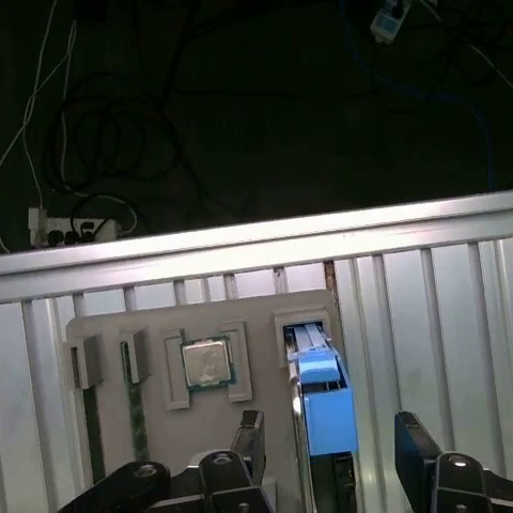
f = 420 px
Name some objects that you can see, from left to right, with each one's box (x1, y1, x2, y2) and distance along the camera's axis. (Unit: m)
- white cable: [20, 0, 58, 208], 1.153 m
- white power strip: [28, 208, 119, 248], 1.116 m
- black cable: [43, 72, 242, 222], 1.156 m
- green RAM module: [121, 342, 150, 461], 0.310 m
- black cable: [130, 0, 374, 103], 1.157 m
- black cable: [157, 0, 202, 109], 1.158 m
- silver CPU processor: [182, 339, 232, 388], 0.314 m
- blue cable: [340, 0, 495, 190], 1.182 m
- black cable: [401, 0, 502, 86], 1.185 m

